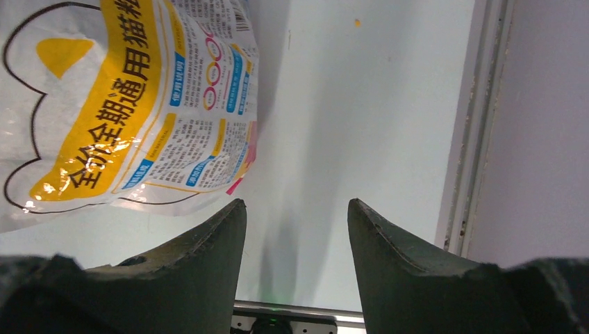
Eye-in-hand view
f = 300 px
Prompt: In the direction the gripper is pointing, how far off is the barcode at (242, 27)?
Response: 20.2 centimetres

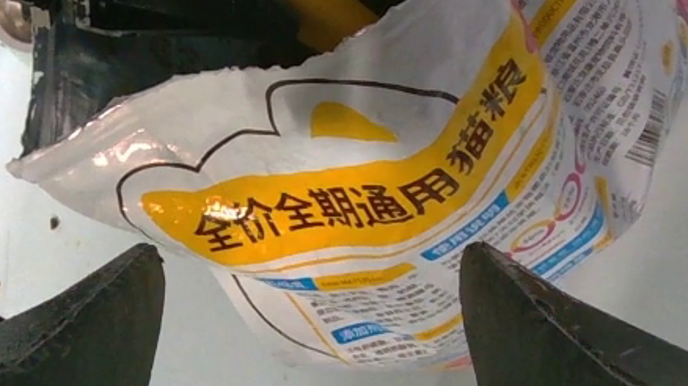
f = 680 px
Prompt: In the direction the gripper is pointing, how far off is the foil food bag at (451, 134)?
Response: 3.9 centimetres

